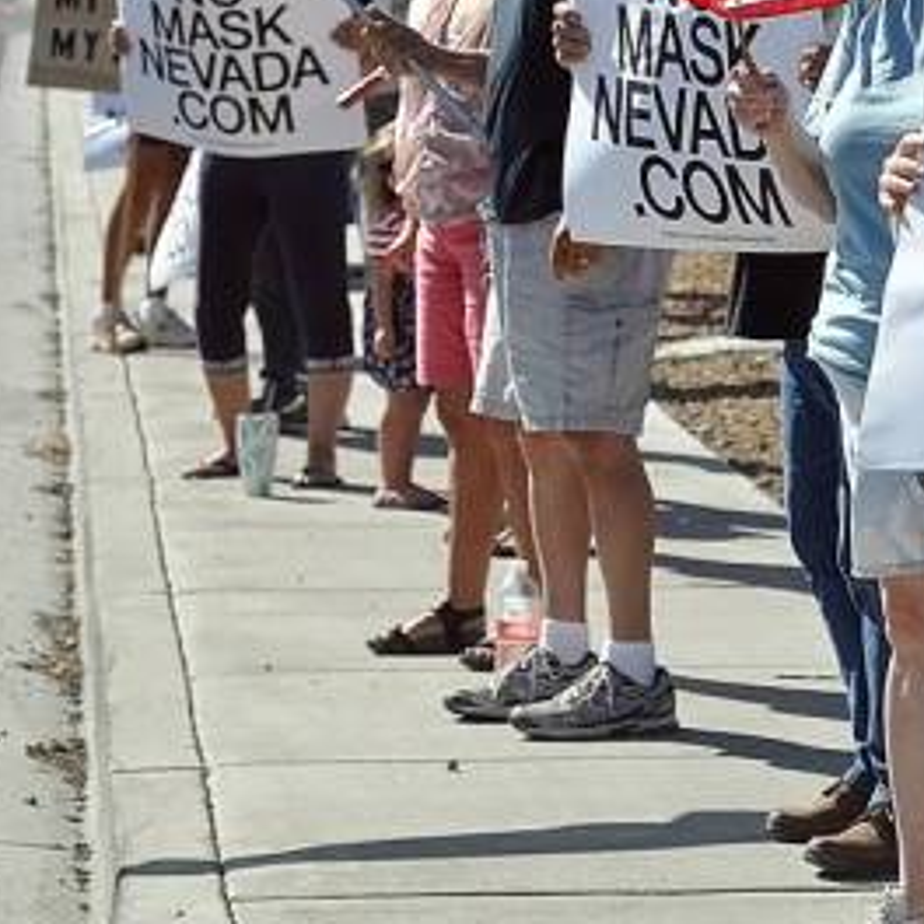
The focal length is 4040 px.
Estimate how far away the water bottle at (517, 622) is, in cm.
936.7
